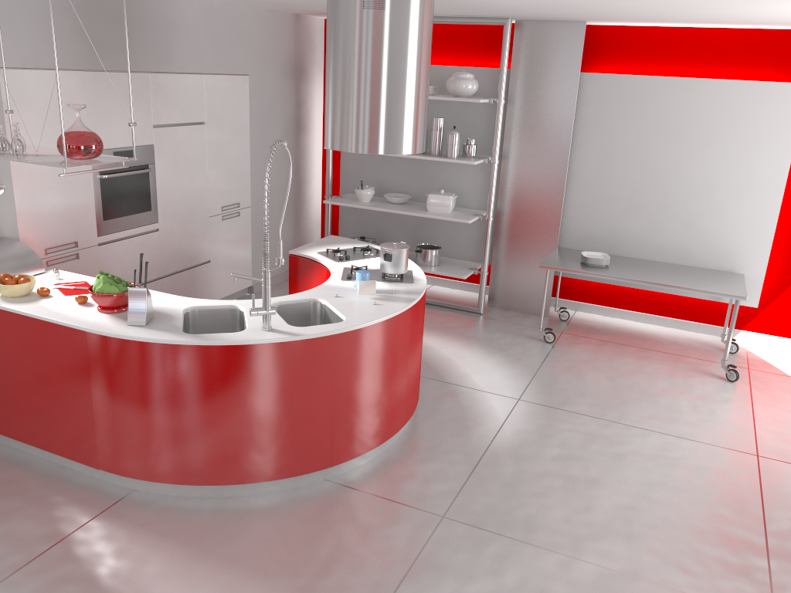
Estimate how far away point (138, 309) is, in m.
3.345
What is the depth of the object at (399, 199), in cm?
659.3
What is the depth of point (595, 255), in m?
5.728
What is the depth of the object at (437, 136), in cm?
607.2
